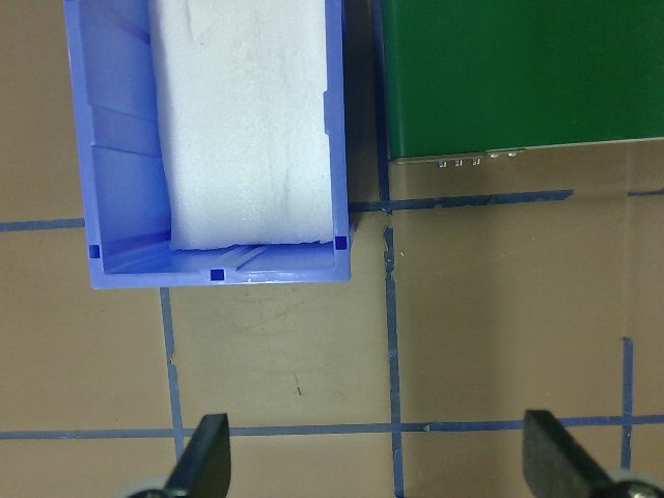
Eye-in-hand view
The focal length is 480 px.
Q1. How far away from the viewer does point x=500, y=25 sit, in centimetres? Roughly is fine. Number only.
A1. 39

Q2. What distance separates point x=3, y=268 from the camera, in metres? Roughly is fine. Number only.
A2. 0.52

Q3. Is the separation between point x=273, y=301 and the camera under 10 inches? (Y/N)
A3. N

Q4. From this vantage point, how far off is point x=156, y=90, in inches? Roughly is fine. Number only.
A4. 18

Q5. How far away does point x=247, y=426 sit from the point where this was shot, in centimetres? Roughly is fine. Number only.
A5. 53

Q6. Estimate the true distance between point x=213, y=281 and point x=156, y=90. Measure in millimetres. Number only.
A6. 217

